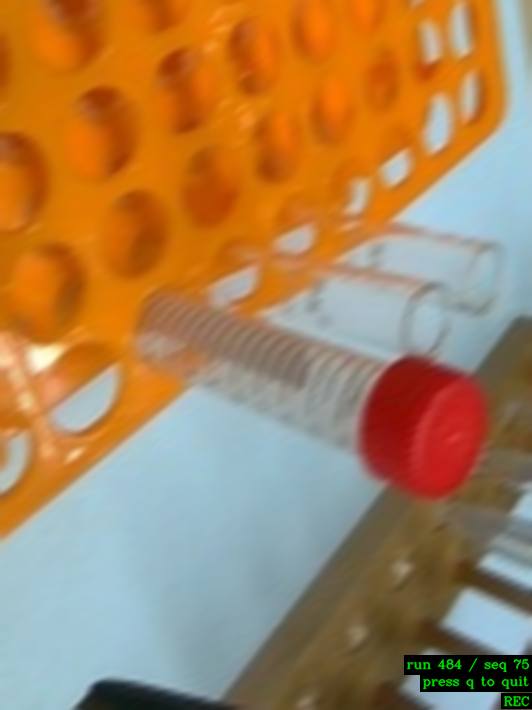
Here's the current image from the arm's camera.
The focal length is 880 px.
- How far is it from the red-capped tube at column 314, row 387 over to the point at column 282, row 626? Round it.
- 19 centimeters.
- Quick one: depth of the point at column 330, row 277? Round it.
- 18 centimeters.
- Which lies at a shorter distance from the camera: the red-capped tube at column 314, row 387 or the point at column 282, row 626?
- The red-capped tube at column 314, row 387.
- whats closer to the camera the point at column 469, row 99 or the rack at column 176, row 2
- The rack at column 176, row 2.
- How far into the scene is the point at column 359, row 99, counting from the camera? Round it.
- 22 centimeters.
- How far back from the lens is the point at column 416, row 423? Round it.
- 14 centimeters.
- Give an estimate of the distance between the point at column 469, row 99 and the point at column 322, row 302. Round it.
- 15 centimeters.
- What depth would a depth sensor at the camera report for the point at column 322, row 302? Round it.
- 18 centimeters.
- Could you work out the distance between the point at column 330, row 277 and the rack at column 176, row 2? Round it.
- 7 centimeters.
